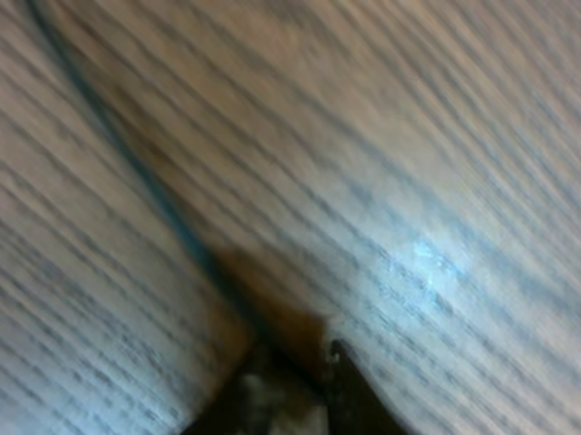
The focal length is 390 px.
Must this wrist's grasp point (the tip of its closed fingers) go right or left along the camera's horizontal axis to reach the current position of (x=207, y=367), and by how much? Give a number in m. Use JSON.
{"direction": "left", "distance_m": 0.023}

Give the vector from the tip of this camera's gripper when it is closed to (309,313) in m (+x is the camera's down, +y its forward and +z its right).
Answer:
(-0.010, 0.004, 0.003)

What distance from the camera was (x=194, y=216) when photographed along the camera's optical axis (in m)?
0.10

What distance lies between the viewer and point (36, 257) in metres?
0.10

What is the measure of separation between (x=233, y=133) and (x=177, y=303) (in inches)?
1.73

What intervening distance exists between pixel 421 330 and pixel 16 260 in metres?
0.10

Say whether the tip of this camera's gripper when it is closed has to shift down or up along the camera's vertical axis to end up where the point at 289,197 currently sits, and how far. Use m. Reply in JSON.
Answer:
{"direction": "up", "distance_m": 0.039}

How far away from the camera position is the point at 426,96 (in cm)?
9.9

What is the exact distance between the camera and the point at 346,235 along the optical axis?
0.10 meters

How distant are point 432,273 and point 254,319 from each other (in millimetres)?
47

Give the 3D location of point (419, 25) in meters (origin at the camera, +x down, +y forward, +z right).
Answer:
(-0.049, 0.098, 0.033)

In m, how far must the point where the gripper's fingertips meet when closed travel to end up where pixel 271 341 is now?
0.008

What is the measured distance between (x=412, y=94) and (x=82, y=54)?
80 mm

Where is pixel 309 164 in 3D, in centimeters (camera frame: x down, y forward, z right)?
(-1.3, 9.8, 0.5)

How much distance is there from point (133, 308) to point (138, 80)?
55 mm

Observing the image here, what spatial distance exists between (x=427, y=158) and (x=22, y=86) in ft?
0.33

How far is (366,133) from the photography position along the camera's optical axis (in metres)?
0.10

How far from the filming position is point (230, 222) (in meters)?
0.10

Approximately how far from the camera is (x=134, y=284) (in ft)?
0.32

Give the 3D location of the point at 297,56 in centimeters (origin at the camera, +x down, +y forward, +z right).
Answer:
(-4.0, 9.6, 0.2)

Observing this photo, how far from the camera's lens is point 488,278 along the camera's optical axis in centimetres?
10.2

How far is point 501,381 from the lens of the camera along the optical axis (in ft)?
0.34
